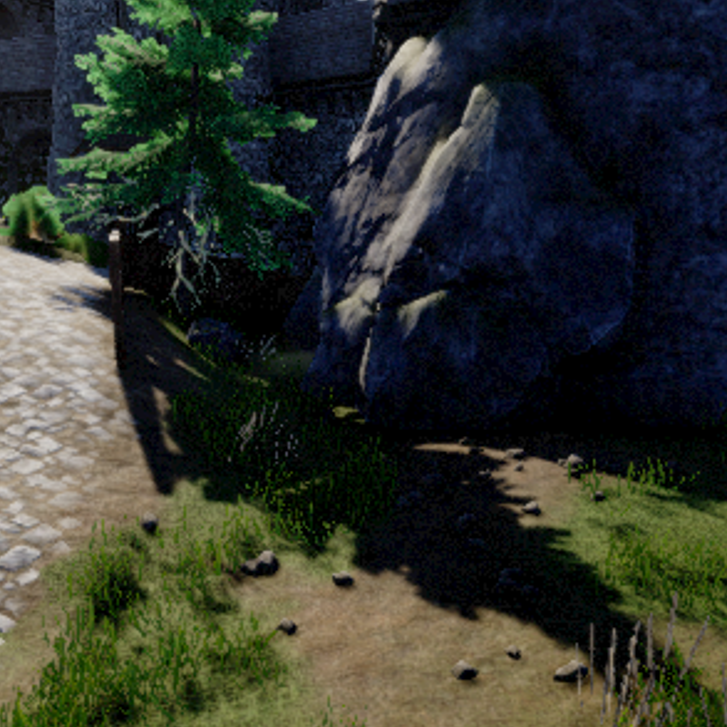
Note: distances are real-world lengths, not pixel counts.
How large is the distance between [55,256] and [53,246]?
0.55 m

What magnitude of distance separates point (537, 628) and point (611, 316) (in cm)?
698

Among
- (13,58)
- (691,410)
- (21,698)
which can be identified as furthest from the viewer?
(13,58)

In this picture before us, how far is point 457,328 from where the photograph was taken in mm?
13080

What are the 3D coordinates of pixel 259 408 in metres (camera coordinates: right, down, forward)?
(-1.74, 0.77, 13.81)

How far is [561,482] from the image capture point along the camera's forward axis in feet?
33.7

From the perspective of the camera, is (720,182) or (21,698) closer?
(21,698)

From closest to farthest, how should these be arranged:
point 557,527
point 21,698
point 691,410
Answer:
1. point 21,698
2. point 557,527
3. point 691,410

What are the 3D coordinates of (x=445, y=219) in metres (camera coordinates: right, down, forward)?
(1.48, -2.51, 13.79)

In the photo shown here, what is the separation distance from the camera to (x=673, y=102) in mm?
13653

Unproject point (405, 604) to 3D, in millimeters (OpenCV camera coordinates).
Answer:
(434, 2317, 7644)

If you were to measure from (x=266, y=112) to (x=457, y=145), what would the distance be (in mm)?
4959

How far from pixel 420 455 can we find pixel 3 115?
129 ft

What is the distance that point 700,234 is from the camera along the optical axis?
13167 millimetres

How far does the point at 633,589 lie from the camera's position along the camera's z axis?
742cm

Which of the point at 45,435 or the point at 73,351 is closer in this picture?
the point at 45,435

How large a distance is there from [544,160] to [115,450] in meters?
8.44

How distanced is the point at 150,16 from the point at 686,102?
1136 centimetres

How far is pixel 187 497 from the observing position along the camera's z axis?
32.2 ft

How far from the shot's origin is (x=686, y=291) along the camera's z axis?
13.0 m

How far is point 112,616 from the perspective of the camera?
296 inches

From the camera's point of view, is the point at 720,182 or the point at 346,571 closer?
the point at 346,571

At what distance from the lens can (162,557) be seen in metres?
8.51
